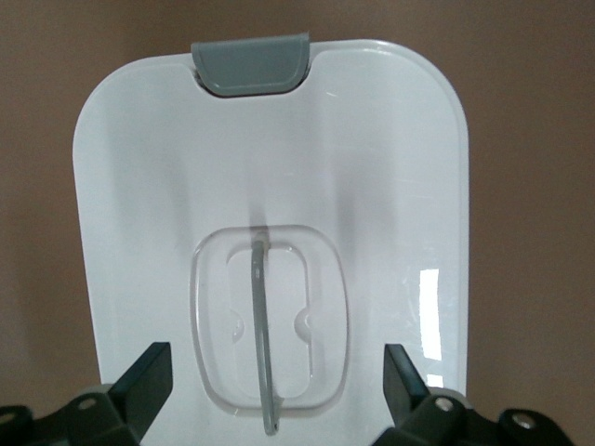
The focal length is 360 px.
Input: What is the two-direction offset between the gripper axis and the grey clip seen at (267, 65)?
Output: 0.7 centimeters to the left, then 14.5 centimeters up
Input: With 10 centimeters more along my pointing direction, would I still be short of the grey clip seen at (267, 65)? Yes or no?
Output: no
